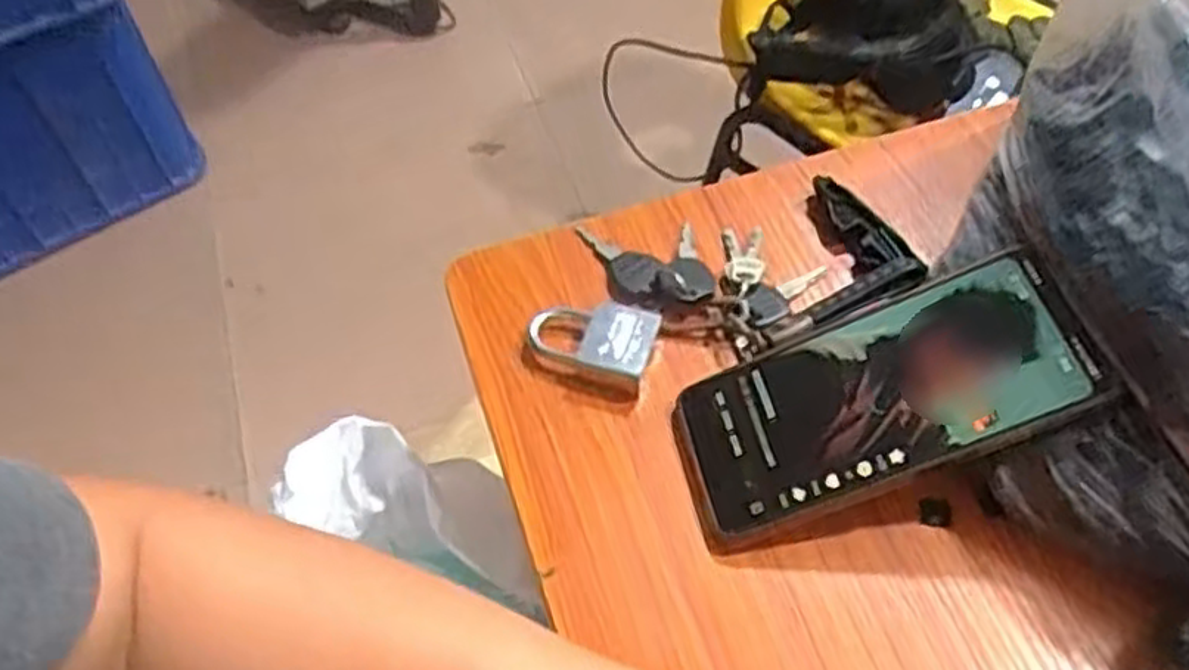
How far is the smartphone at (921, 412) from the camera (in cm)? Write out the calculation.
Opposite edges: (689, 486), (1080, 324)
Actual size across the line of sight ≈ 17.7 cm
Apparent size = sqrt((1080 - 689)^2 + (486 - 324)^2) = 423 px
Focal length ≈ 960 px
Distance from the camera = focal length * actual size / apparent size = 960 * 17.7 / 423 = 40.2 cm
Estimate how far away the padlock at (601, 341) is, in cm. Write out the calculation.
Opposite edges: (529, 322), (653, 353)
Actual size across the line of sight ≈ 6.0 cm
Apparent size = sqrt((653 - 529)^2 + (353 - 322)^2) = 128 px
Distance from the camera = focal length * actual size / apparent size = 960 * 6.0 / 128 = 45.0 cm
